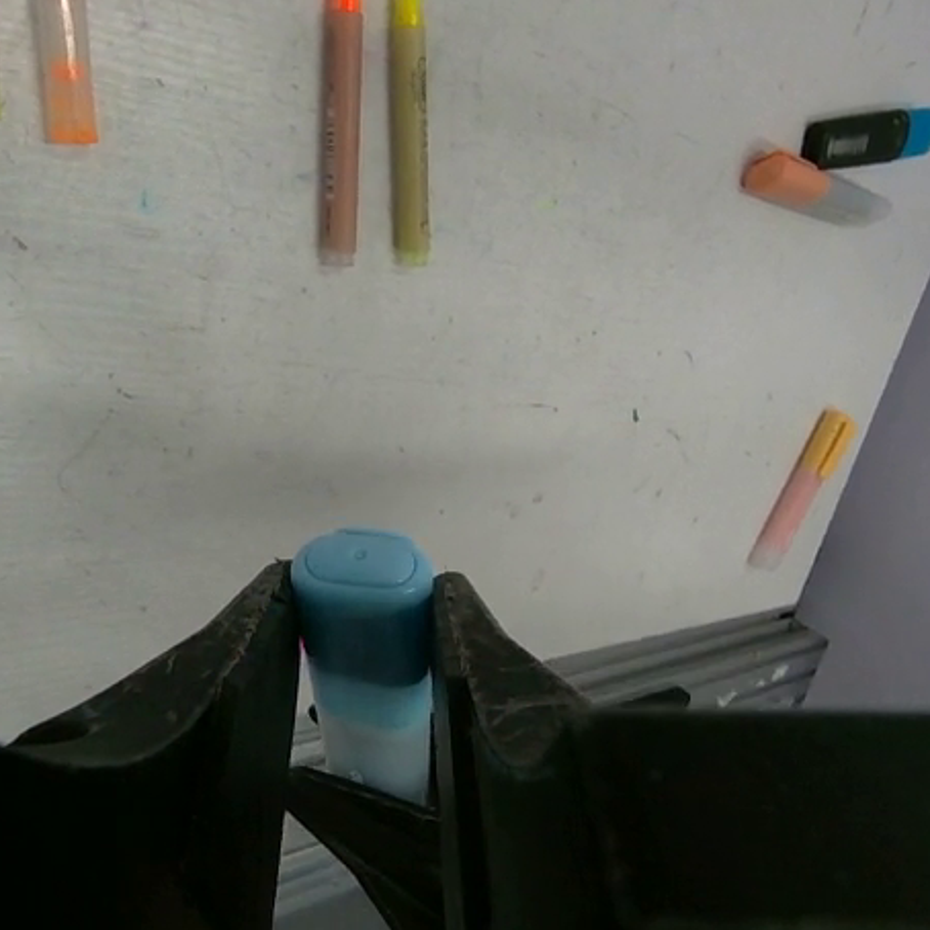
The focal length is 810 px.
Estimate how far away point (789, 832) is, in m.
0.031
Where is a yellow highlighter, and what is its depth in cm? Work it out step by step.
Pixel: (832, 435)
Opposite edges: (762, 569), (843, 414)
Size in pixels = √((843 - 762)² + (569 - 414)²) = 175 px
Real size ≈ 11.6 cm
Depth = focal length × real size / size in pixels = 810 × 11.6 / 175 = 53.7 cm
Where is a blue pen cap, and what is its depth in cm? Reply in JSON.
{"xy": [924, 119], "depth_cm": 43.9}
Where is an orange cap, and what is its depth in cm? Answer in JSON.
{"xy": [783, 179], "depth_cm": 39.3}
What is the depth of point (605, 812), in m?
0.035
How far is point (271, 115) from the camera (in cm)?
26.4
